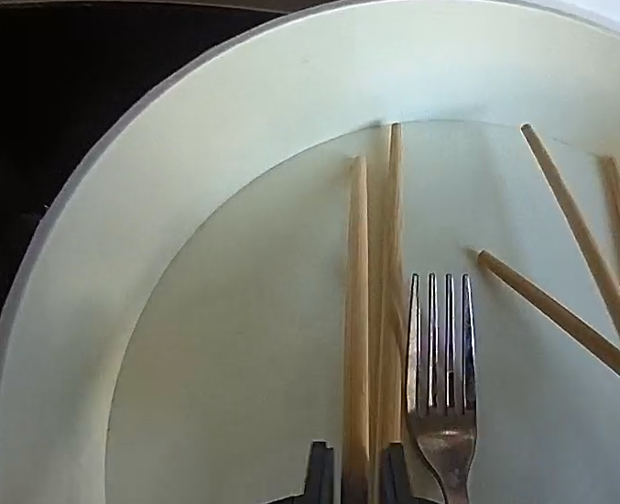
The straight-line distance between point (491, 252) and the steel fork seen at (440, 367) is 2 inches.
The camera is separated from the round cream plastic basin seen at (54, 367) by 5 inches.
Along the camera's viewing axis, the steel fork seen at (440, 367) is 6 inches out.
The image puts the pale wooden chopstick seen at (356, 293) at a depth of 7 inches.
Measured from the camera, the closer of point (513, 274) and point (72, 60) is point (513, 274).
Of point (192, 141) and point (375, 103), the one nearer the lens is point (192, 141).
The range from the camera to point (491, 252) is 7 inches.
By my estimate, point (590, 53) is 7 inches from the camera.
